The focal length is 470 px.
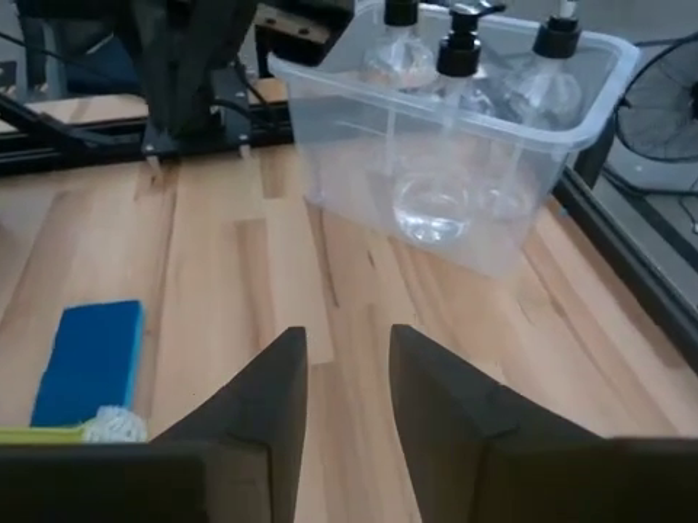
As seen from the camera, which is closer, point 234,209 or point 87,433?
point 87,433

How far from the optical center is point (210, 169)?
527 mm

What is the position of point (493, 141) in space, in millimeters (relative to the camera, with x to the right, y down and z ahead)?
(95, -80, 322)

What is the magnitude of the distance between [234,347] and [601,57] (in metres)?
0.37

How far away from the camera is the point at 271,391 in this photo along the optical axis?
0.07 m

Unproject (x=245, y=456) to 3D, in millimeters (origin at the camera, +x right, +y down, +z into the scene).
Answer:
(-10, 18, 43)

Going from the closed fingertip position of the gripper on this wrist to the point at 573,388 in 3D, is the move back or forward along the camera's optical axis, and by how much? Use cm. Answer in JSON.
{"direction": "forward", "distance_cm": 23.4}

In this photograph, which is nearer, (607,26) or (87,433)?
(87,433)

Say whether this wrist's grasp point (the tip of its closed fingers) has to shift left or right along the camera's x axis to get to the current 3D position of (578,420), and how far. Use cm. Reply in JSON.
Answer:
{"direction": "right", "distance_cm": 15.1}

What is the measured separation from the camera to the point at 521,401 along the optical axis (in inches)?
2.82

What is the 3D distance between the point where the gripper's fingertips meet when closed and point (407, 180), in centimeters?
29.9

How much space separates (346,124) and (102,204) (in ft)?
0.94

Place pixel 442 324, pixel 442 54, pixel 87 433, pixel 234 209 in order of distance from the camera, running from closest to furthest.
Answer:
1. pixel 87 433
2. pixel 442 54
3. pixel 442 324
4. pixel 234 209

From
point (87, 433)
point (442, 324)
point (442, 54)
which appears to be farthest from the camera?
point (442, 324)

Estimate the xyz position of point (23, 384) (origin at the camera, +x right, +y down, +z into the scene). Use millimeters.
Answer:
(-244, 93, 331)

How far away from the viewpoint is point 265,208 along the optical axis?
0.48 meters

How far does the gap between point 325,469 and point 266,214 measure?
0.26 metres

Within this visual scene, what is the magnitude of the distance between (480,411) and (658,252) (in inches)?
74.13

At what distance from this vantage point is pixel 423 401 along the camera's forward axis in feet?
0.28

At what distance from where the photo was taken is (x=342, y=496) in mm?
286

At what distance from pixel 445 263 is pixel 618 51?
21.1cm

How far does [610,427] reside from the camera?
32.4 cm

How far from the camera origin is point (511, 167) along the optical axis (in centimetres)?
33.2

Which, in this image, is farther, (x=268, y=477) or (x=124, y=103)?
(x=124, y=103)

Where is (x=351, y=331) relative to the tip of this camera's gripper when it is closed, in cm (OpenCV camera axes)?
(0.0, 3.6, 26.3)

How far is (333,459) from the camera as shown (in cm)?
30.2

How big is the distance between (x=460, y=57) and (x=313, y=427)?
27.8 cm
